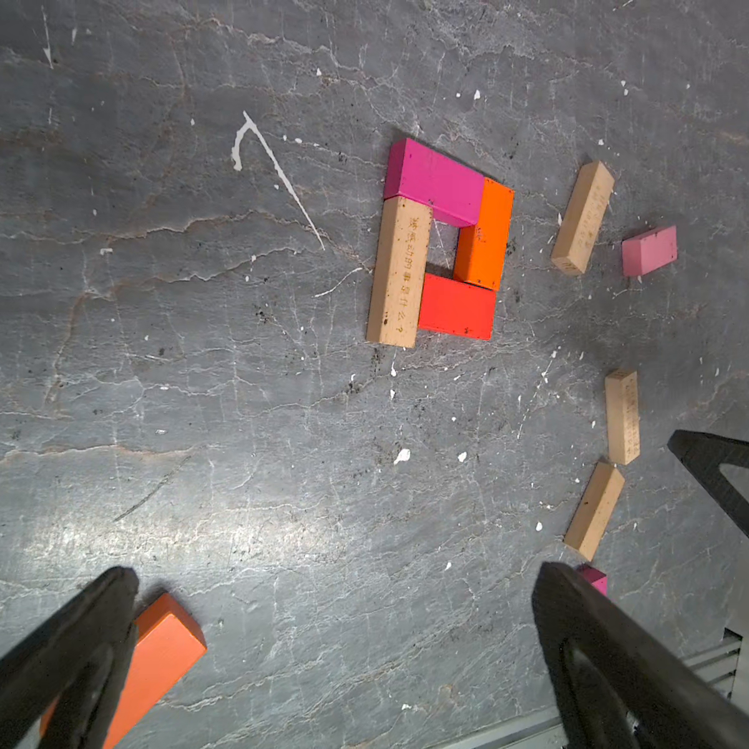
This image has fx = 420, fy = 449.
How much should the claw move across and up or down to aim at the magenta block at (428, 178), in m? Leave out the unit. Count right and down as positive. (0.050, -0.067)
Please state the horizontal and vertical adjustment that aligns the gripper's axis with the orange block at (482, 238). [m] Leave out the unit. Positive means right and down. (0.089, -0.034)
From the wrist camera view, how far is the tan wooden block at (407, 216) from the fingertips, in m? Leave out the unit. 0.185
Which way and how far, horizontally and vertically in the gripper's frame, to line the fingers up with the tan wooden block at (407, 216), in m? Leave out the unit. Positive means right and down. (0.038, -0.049)
